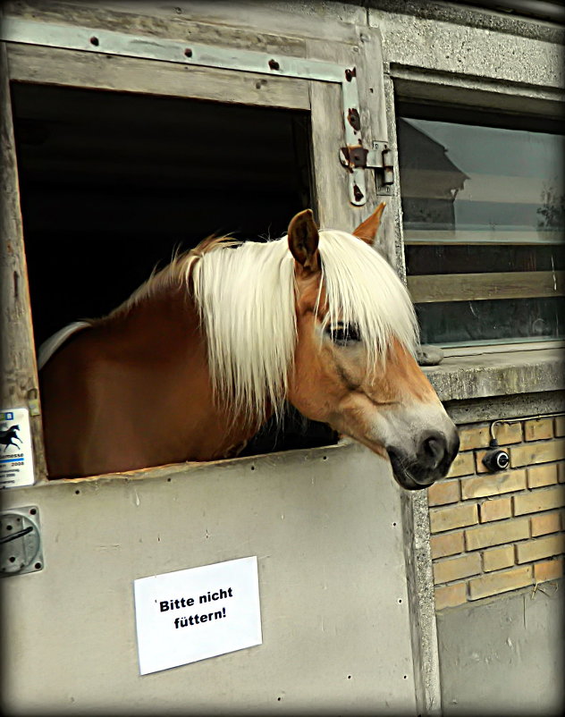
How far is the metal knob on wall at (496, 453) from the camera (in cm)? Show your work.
Edges: (495, 438), (495, 473)
Physical span: about 12.2 cm
Span in pixels = 473 - 438 = 35 px
Focal length: about 650 px
Distance = focal length * physical span / span in pixels = 650 * 12.2 / 35 = 226.6 cm
